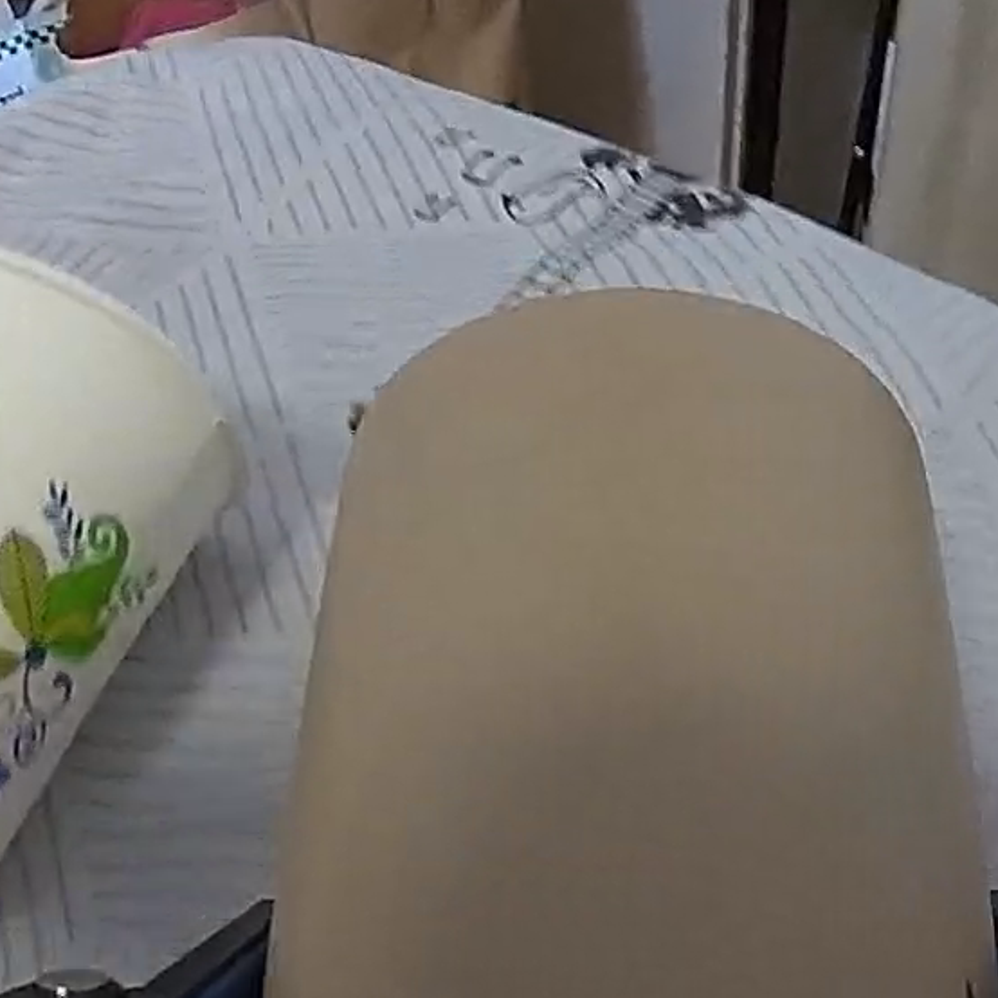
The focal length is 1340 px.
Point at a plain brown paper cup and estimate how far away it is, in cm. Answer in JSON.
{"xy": [627, 784], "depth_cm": 10.4}
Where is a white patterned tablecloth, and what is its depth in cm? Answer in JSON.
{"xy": [321, 208], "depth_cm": 27.0}
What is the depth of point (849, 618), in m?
0.117
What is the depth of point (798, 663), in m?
0.112
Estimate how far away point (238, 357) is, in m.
0.247
